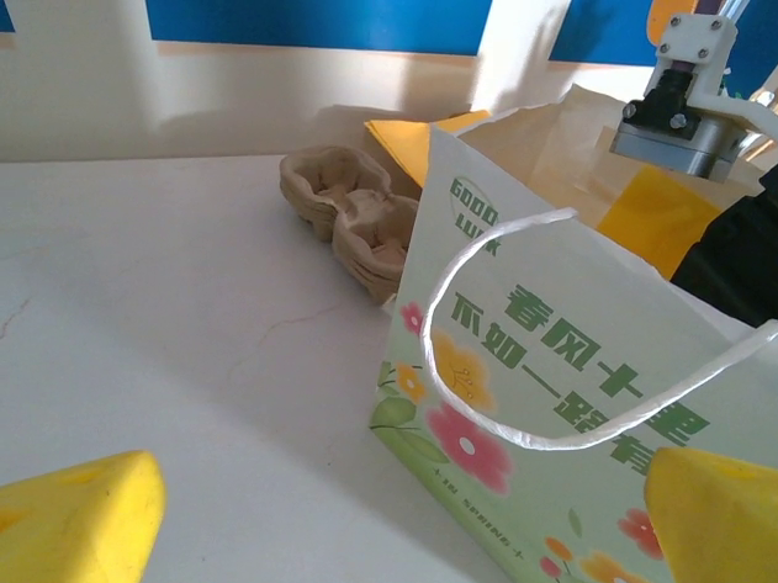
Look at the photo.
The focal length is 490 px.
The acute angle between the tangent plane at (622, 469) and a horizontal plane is 87 degrees.
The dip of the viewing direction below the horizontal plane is 44 degrees.
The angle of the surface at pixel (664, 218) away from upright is 9 degrees.
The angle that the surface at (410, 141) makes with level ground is 8 degrees.
